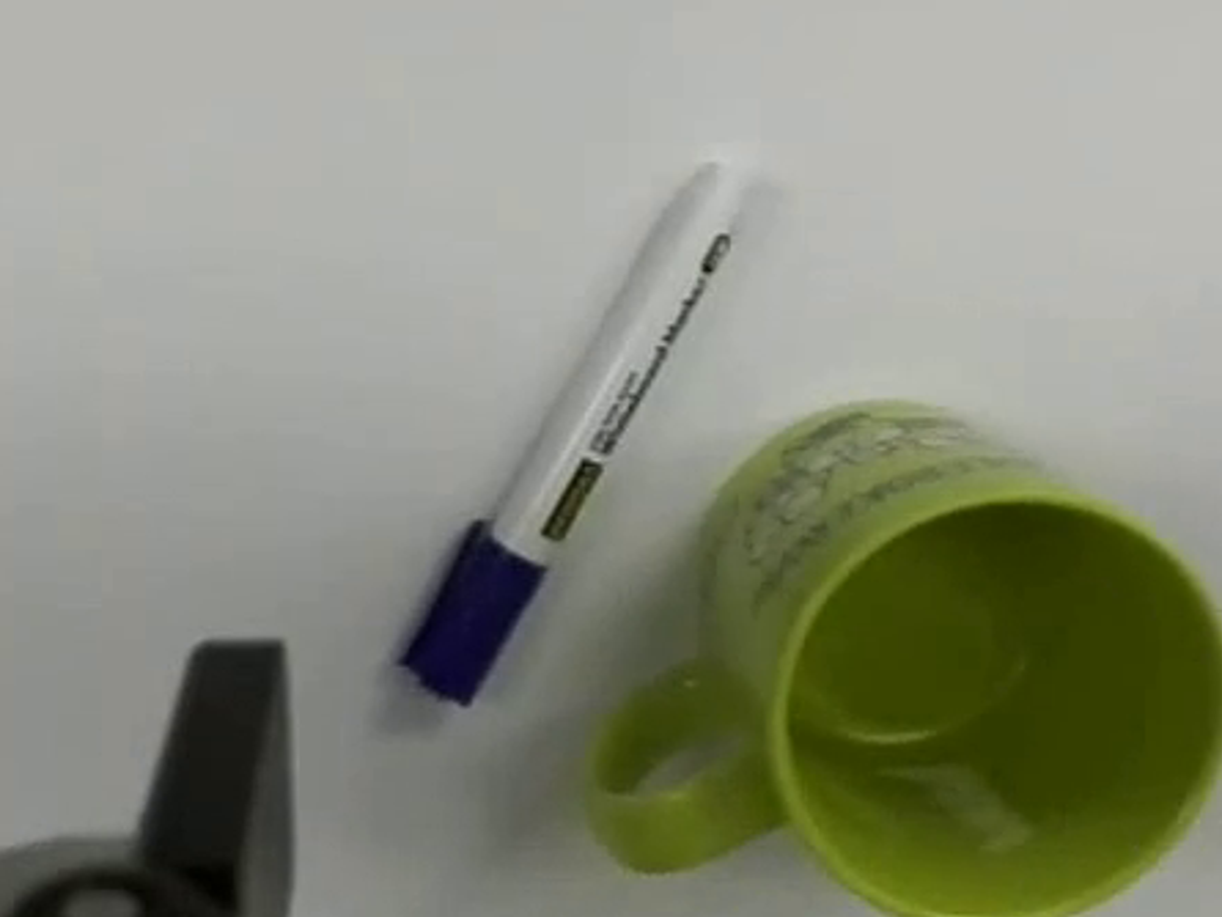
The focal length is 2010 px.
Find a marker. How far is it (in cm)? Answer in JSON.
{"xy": [509, 550], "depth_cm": 44.0}
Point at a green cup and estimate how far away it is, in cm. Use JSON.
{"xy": [948, 701], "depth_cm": 45.6}
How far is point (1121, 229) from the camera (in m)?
0.447
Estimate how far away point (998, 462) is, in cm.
38.7
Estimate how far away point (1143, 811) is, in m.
0.381
